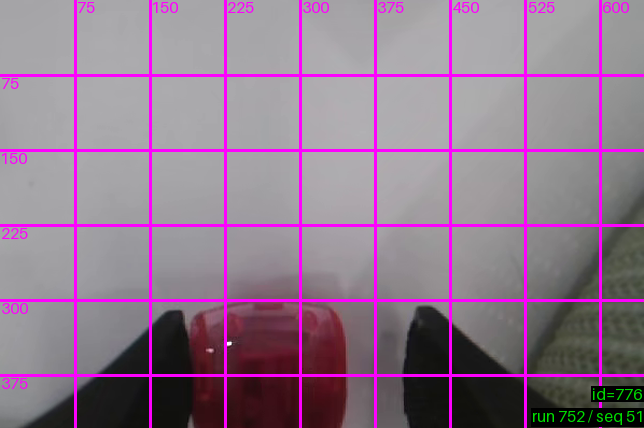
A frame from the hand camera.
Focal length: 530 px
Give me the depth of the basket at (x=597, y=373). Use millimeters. 121
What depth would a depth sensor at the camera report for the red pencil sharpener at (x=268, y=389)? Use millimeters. 121
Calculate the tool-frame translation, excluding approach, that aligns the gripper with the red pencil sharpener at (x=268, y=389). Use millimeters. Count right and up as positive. (-7, -14)
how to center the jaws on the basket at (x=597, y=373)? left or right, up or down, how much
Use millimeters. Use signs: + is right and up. (68, -10)
